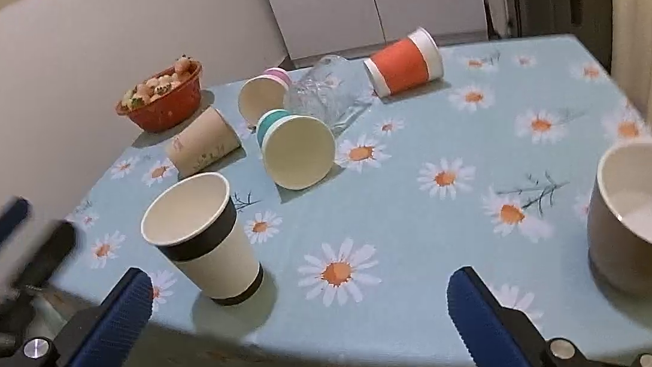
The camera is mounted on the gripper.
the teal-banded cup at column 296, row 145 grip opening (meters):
0.080
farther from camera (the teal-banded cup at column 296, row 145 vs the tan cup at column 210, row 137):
tan cup
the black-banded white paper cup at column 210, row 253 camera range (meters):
0.250
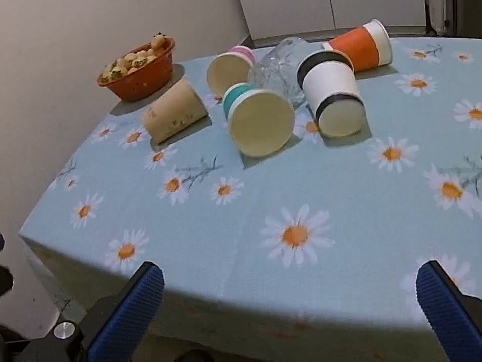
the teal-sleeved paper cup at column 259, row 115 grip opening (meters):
0.073
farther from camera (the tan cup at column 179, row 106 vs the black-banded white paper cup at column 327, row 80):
tan cup
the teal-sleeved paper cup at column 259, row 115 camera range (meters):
0.330
